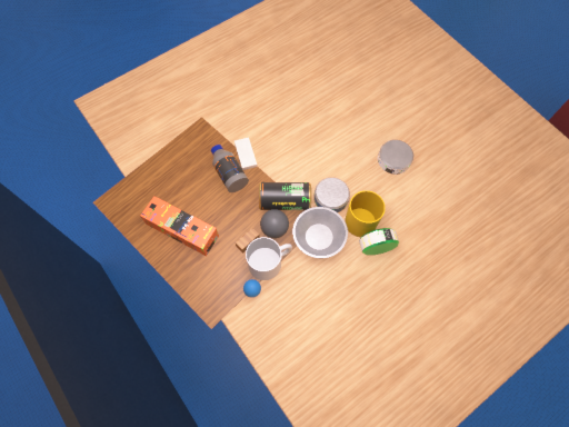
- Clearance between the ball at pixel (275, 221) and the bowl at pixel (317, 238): 1.1 cm
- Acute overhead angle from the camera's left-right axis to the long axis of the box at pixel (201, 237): 28°
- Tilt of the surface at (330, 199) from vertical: 89°
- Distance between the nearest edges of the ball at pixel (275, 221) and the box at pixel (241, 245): 0.9 cm
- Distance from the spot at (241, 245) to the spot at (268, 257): 6.7 cm
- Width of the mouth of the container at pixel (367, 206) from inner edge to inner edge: 7.4 cm
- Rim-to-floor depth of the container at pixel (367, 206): 9.1 cm
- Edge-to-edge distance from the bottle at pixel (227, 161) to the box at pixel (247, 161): 0.9 cm
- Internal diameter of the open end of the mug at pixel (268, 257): 7.4 cm
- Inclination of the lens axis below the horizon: 67°
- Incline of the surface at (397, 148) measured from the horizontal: 0°
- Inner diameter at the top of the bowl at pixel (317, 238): 11.5 cm
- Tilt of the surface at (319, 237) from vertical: 90°
